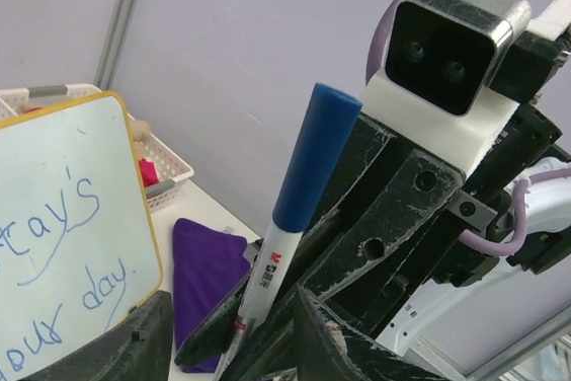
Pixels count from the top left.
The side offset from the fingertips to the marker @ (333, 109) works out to two centimetres right.
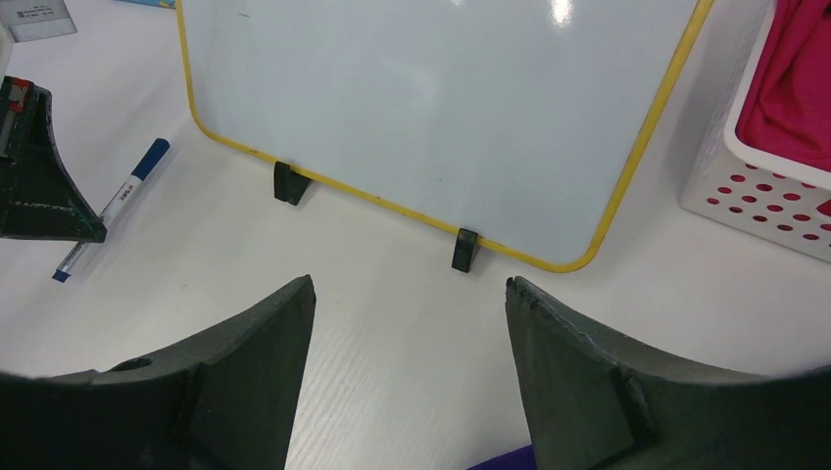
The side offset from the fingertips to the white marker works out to twenty-three centimetres left.
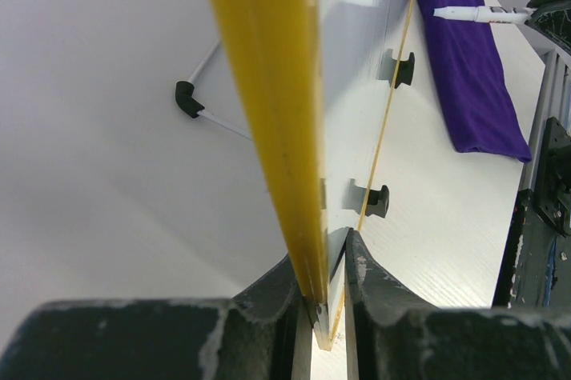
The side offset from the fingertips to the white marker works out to thirteen centimetres right.
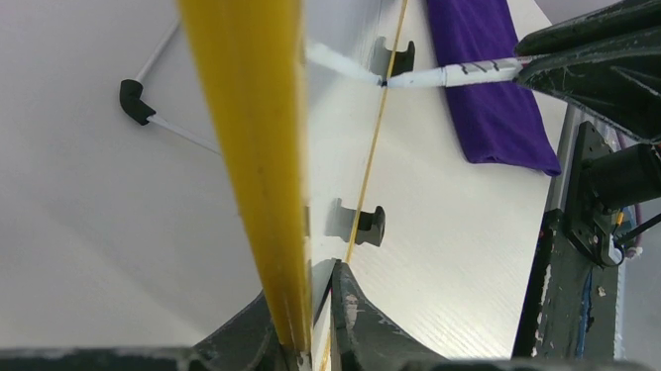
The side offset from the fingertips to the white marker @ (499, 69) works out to nine centimetres right.
